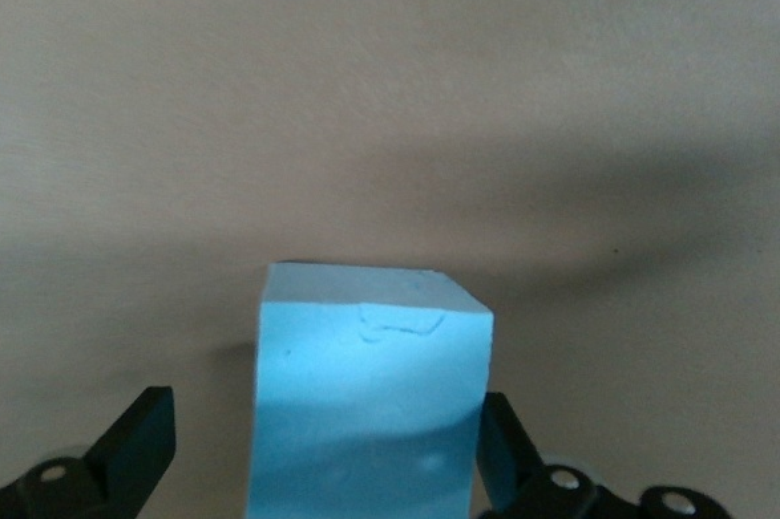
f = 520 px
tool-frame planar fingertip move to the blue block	right by 1.4 centimetres and up by 3.1 centimetres
